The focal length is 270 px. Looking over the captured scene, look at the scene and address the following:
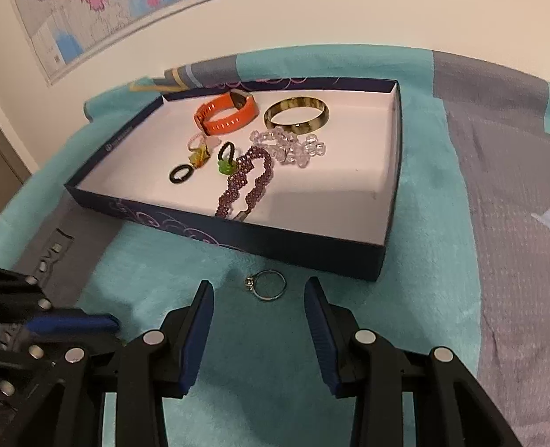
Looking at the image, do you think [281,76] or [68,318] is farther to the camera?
[281,76]

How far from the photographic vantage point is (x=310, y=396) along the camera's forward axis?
0.101 m

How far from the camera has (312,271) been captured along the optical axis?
142 millimetres

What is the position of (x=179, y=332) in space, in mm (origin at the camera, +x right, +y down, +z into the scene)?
(-31, 36, 81)

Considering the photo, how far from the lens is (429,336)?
0.104 meters

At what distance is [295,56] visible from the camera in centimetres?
29.4

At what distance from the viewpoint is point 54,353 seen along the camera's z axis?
89mm

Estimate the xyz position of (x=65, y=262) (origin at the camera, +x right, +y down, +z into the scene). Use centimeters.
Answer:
(-19.1, 3.7, 19.1)

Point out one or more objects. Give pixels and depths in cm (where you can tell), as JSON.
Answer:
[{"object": "tray", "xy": [238, 239], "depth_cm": 14.8}, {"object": "silver ring", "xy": [267, 286]}]

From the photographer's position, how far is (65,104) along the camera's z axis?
543mm

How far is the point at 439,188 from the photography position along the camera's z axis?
0.519 ft

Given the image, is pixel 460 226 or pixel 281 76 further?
pixel 281 76

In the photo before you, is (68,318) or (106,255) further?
(106,255)

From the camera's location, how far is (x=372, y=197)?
0.166 metres

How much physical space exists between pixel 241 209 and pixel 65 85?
0.703 m

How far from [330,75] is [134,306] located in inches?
12.52

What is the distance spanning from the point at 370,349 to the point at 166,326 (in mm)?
68

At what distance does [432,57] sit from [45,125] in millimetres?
1120
